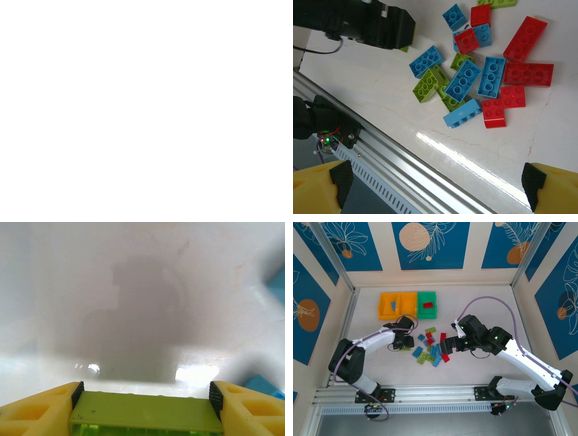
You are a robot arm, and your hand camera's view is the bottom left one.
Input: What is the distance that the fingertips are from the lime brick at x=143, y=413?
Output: 1.8 cm
